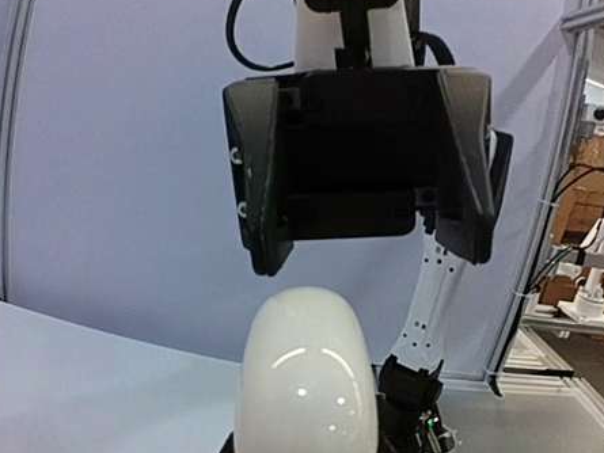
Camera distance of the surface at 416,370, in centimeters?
58.3 centimeters.
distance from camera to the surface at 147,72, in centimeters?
73.1 centimeters.
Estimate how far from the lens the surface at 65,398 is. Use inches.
22.6 inches.
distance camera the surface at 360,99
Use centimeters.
17.0 centimeters.
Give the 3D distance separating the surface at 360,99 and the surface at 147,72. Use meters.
0.667 meters.
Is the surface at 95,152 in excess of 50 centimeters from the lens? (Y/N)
Y.
